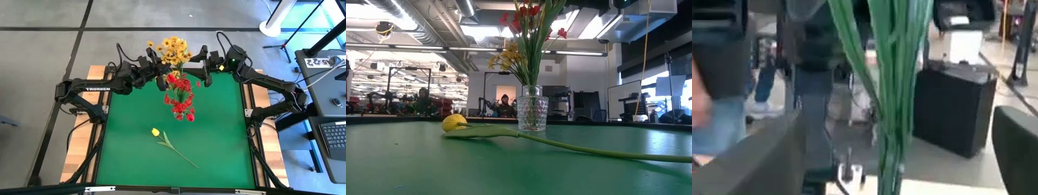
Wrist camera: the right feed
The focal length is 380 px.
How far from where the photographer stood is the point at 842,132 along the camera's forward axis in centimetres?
279.8

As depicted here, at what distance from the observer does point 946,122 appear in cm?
293.4

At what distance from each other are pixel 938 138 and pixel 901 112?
9.737 feet

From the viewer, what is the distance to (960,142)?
9.485 feet

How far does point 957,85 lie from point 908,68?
279.8 cm

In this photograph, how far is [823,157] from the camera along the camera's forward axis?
2.034ft

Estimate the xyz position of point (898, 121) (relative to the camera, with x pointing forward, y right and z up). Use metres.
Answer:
(0.119, 0.010, -0.007)

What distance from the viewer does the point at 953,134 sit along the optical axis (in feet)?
9.562

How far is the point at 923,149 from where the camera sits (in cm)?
299.4

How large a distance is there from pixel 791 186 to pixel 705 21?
130 mm

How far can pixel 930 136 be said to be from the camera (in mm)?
3060

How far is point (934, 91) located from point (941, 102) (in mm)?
107

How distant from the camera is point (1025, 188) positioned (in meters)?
0.090

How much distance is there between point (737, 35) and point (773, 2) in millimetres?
26

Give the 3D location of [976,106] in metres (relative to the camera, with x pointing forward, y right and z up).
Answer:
(2.755, 0.800, -0.058)

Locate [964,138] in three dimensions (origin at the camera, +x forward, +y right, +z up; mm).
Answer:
(2862, 738, -294)

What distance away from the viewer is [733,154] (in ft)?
0.249
